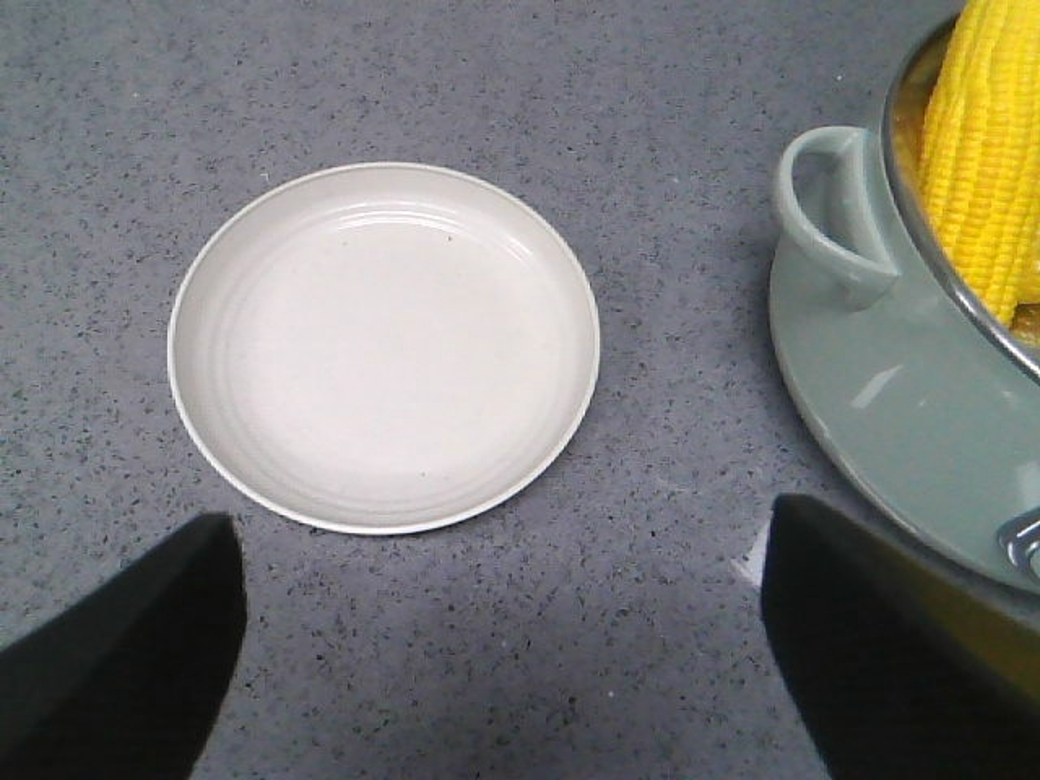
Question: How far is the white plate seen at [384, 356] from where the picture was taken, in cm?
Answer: about 38.7 centimeters

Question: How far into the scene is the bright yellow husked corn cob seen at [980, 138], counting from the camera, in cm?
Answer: about 30.5 centimeters

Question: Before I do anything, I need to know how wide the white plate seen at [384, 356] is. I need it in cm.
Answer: about 19.2 centimeters

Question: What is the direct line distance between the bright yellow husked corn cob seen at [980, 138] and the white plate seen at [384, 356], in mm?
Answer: about 262 millimeters

